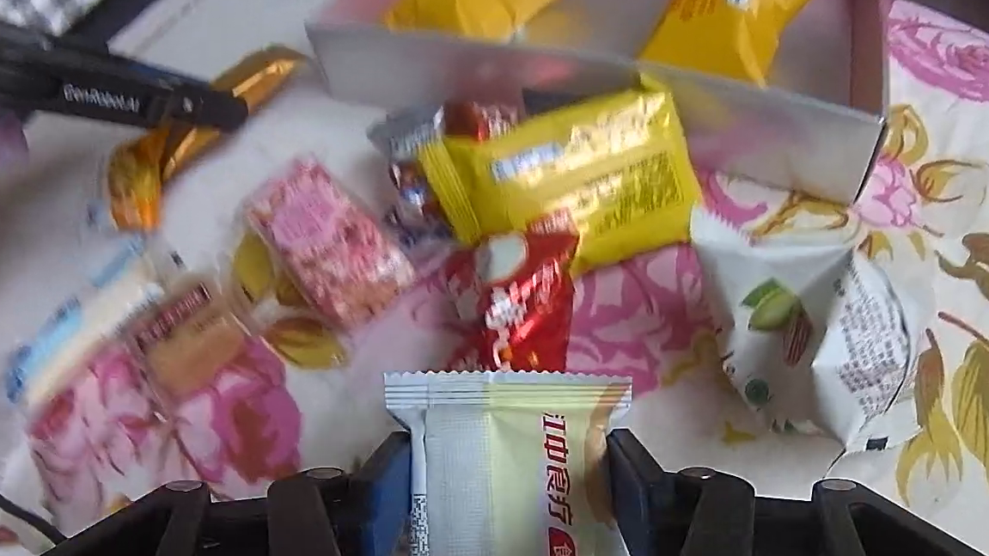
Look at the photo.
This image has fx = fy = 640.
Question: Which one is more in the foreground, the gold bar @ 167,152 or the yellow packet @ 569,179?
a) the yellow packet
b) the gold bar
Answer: a

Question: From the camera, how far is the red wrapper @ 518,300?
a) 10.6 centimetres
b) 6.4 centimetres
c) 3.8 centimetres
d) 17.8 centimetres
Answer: d

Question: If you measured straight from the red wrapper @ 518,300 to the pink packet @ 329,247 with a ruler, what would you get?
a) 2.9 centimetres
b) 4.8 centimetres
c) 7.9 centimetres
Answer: c

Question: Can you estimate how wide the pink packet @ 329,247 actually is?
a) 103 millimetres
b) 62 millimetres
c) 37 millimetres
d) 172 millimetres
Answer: c

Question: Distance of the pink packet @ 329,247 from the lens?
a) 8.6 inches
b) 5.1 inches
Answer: a

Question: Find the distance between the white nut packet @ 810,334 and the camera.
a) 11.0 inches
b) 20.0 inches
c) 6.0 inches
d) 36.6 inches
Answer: c

